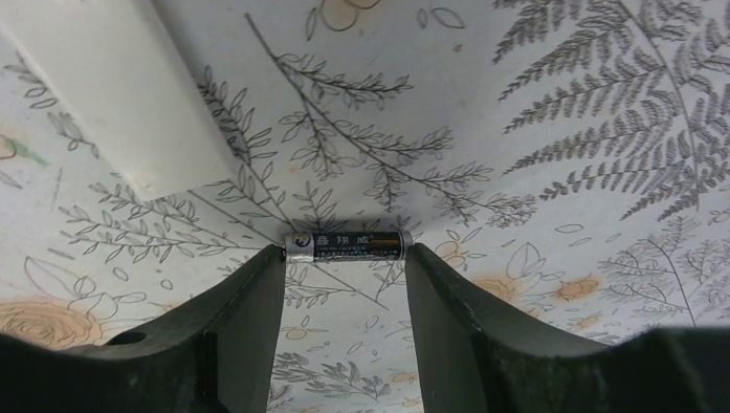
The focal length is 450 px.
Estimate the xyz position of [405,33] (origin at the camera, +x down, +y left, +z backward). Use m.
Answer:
(-0.040, -0.009, -0.103)

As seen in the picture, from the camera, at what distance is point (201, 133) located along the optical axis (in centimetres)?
10.8

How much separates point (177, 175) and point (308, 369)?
0.147m

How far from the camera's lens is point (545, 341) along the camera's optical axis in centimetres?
7.0

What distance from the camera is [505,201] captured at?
0.519 feet

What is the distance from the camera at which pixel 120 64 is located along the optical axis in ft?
0.303

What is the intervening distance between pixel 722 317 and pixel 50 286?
356mm

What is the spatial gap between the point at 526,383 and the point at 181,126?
0.090 metres

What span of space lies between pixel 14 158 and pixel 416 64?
0.333ft

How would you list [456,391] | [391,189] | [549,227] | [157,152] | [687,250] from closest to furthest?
[456,391] → [157,152] → [391,189] → [549,227] → [687,250]

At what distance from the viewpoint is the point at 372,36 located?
0.102m

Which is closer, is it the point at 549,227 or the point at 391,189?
the point at 391,189

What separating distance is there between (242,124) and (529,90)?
77 millimetres

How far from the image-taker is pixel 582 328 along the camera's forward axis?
0.846 ft

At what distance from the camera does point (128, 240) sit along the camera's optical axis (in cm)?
13.6

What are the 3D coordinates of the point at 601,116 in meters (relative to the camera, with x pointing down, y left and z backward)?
(-0.027, -0.070, -0.137)

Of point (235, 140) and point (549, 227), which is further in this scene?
point (549, 227)

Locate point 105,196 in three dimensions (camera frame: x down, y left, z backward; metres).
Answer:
(-0.003, 0.072, -0.121)

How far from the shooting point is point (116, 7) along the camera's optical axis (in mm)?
85

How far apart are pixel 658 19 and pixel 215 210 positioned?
12.9cm

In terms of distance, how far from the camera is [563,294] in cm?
22.0

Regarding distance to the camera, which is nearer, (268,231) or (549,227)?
(268,231)

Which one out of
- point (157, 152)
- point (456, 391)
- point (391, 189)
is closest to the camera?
point (456, 391)
